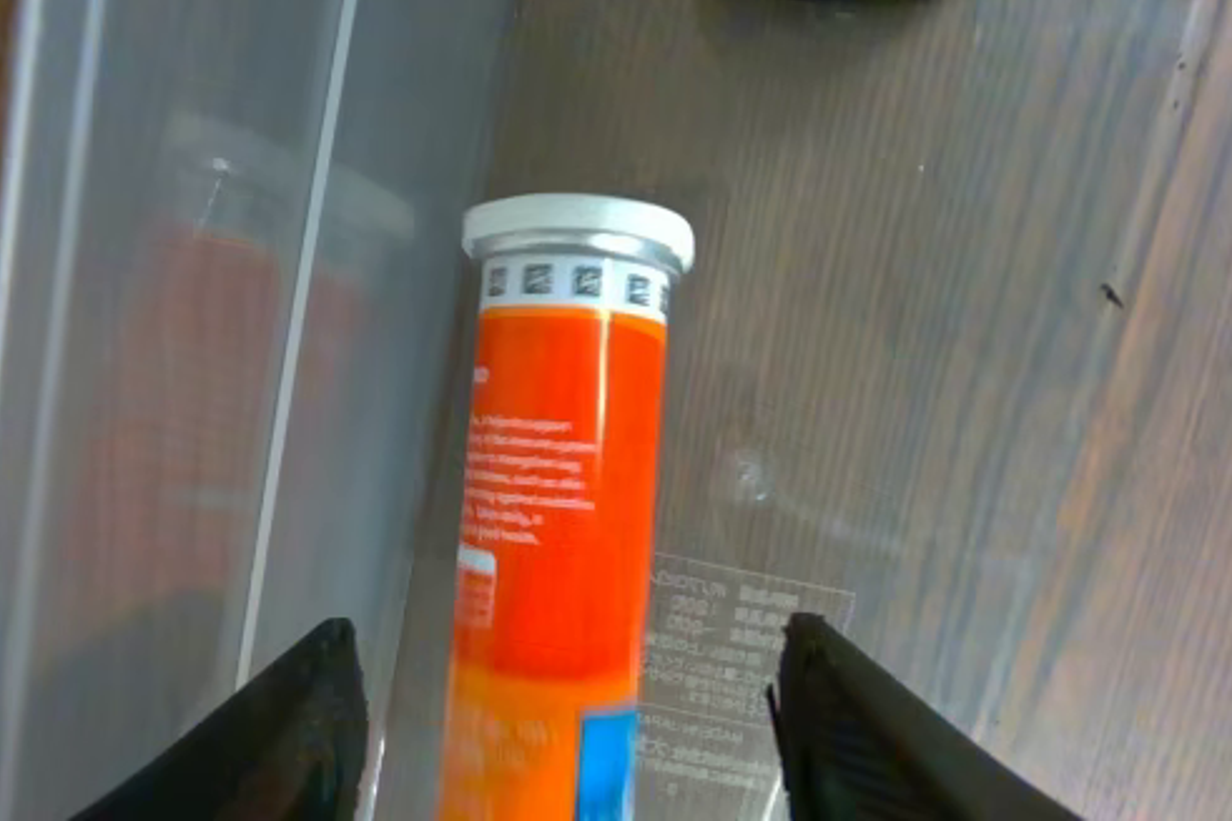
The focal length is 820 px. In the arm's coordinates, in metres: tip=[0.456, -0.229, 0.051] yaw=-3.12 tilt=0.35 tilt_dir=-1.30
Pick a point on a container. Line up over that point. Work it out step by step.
Container: pixel (583, 257)
Where the gripper would land: (600, 514)
Gap right in the picture ≈ 0.000 m
Gap up in the picture ≈ 0.047 m
Picture right, in the arm's axes = (cos(yaw), sin(yaw)) = (cos(-3.12), sin(-3.12)) = (-1.000, -0.022)
Picture up, in the arm's axes = (-sin(yaw), cos(yaw)) = (0.022, -1.000)
Move = gap right × picture right + gap up × picture up = 0.000 × (-1.000, -0.022) + 0.047 × (0.022, -1.000) = (0.001, -0.047) m
Target = tip + move = (0.456, -0.229) + (0.001, -0.047) = (0.457, -0.276) m
Length of the move = √(0.001² + (-0.047)²) = 0.047 m
Lined up to begin with (within 0.02 m)? 0.047 ≥ 0.02, so no
